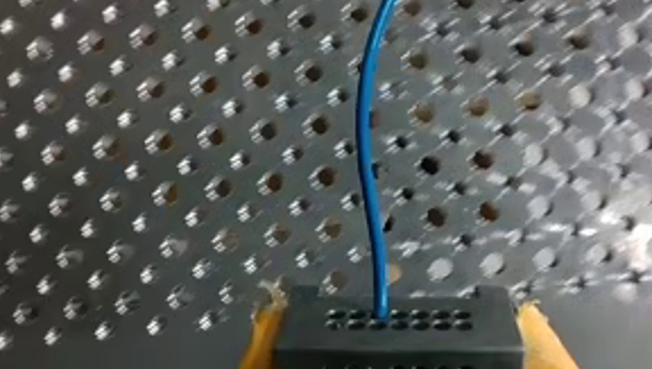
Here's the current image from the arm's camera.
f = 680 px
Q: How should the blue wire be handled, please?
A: Gently, without kinking or yanking it.
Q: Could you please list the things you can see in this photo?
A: There is a blue wire, a black block with rows of holes, two yellowish-orange gripper fingertips and a perforated metal surface.
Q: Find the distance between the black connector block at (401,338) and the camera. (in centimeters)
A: That's 10.8 centimeters.
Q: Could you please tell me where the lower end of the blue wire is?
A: It is in one of the holes of the black block.
